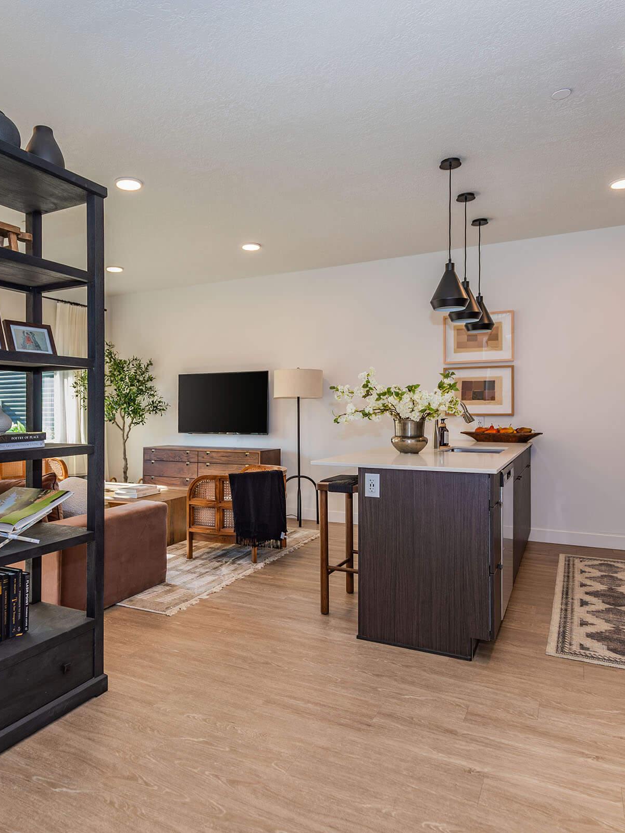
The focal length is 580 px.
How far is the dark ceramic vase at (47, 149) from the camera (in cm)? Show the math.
Opposite edges: (26, 144), (64, 163)
Real size ≈ 16.2 cm
Apparent size = √((64 - 26)² + (163 - 144)²) = 42 px
Depth = focal length · real size / apparent size = 580 · 16.2 / 42 = 223.7 cm
